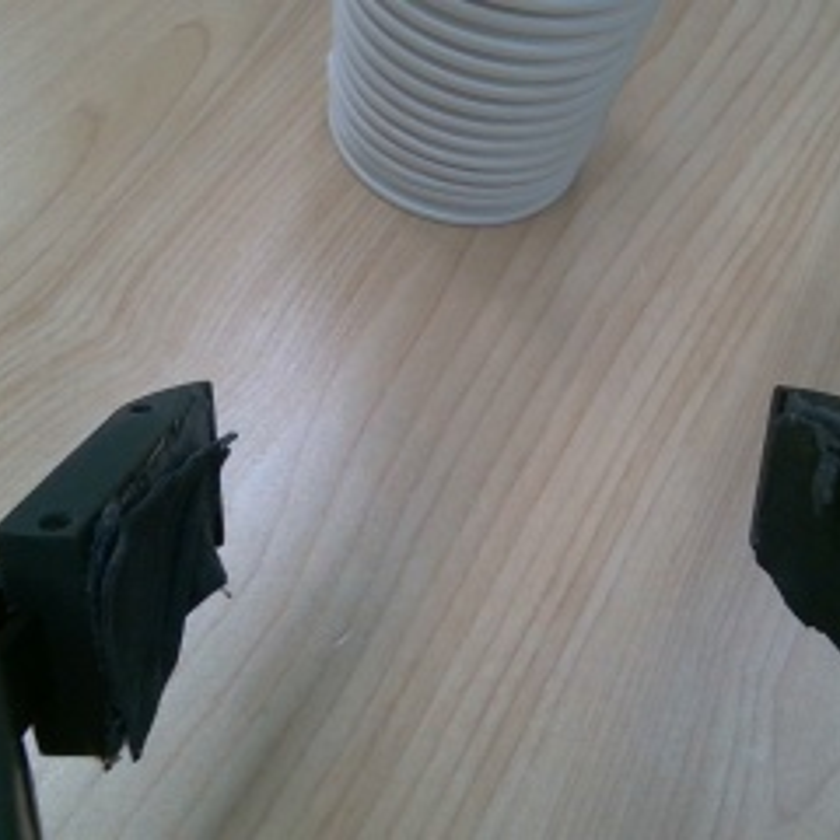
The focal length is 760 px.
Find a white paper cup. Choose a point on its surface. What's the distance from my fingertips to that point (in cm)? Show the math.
Where the fingertips would meet: pixel (480, 433), depth: about 11.2 cm
White paper cup: pixel (477, 82), depth: about 15.8 cm
Forward = object depth - fingertip depth = 15.8 - 11.2 = 4.6 cm
Right of the fingertips: about 0.4 cm
Down from the fingertips: about -7.2 cm
Straight-line distance = sqrt(forward^2 + right^2 + down^2) = sqrt(4.6^2 + 0.4^2 + (-7.2)^2) = 8.6 cm
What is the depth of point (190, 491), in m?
0.093
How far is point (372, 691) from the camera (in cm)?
15.0
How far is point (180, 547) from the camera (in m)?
0.090
